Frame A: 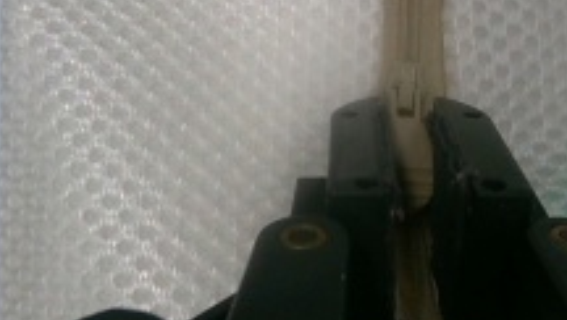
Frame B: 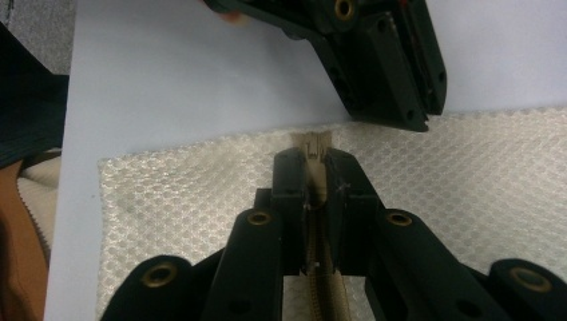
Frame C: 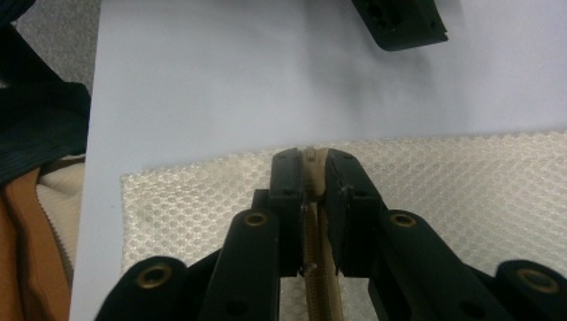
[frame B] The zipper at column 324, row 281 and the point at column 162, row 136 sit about 3.4 in from each other.
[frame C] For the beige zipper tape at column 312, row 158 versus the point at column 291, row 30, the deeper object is the point at column 291, row 30.
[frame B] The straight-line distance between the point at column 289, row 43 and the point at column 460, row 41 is 3.1 in.
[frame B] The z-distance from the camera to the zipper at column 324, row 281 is 3.3 in.
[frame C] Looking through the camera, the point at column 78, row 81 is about 31.6 in away.
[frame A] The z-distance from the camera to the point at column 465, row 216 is 2.7 in.
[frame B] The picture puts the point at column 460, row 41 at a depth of 5.2 in.
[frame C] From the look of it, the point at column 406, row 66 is 5.8 in from the camera.
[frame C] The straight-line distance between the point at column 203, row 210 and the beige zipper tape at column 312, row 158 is 2.1 in.
